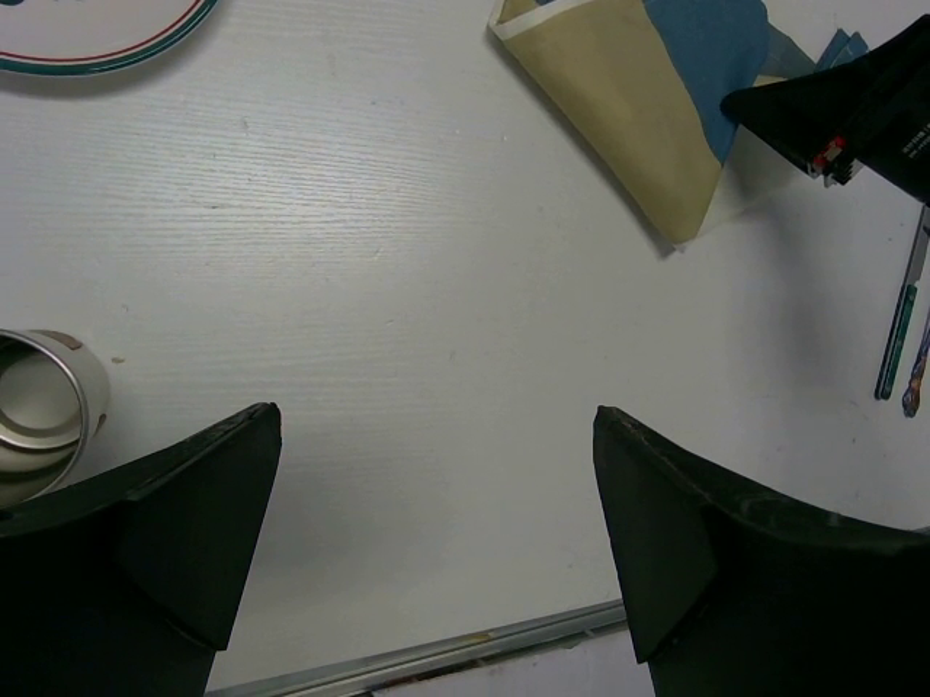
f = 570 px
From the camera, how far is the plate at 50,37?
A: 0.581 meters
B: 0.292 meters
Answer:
B
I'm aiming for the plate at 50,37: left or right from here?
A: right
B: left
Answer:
B
